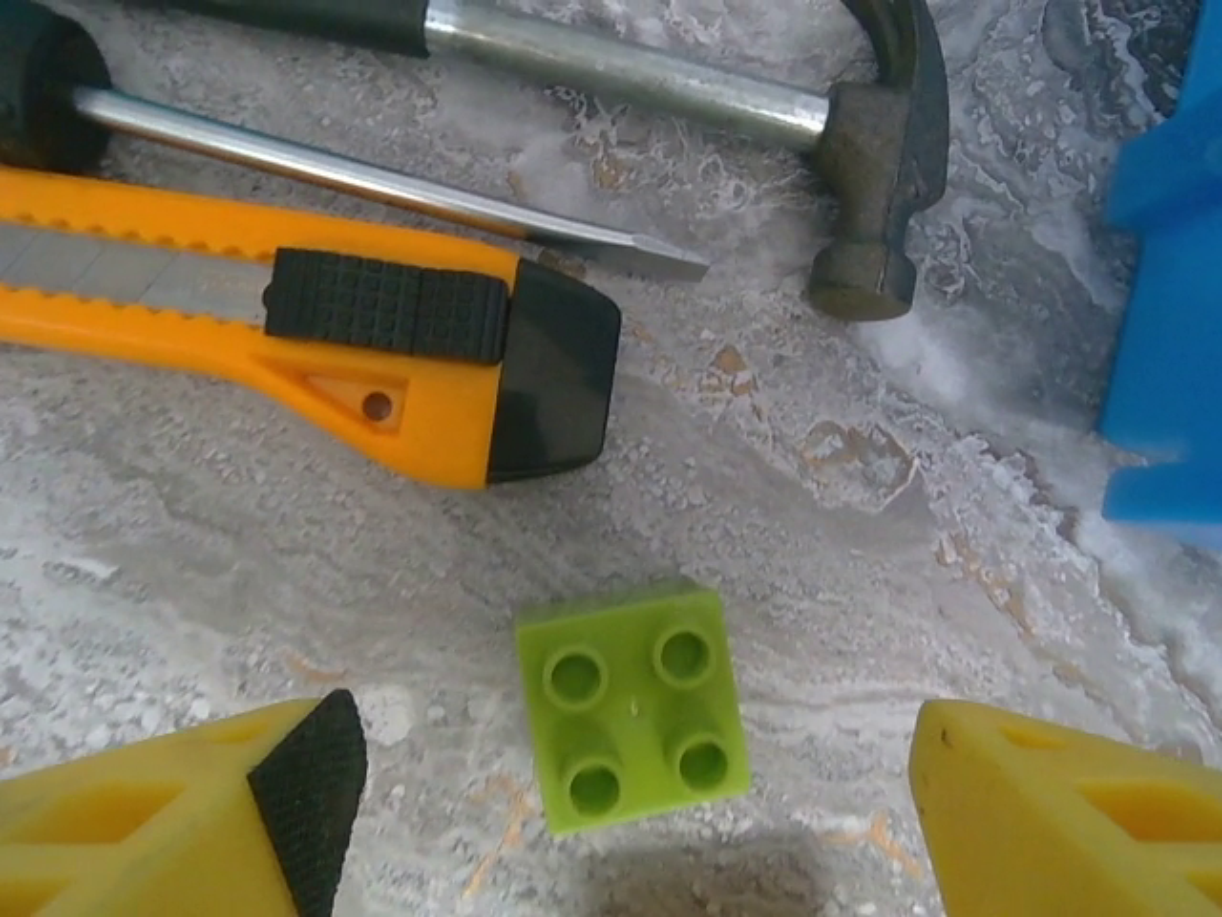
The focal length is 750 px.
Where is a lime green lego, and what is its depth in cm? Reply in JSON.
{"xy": [638, 736], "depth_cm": 11.2}
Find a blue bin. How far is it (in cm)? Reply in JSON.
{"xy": [1165, 392], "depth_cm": 12.7}
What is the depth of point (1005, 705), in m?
0.14
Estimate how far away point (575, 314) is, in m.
0.12
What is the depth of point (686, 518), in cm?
13.4
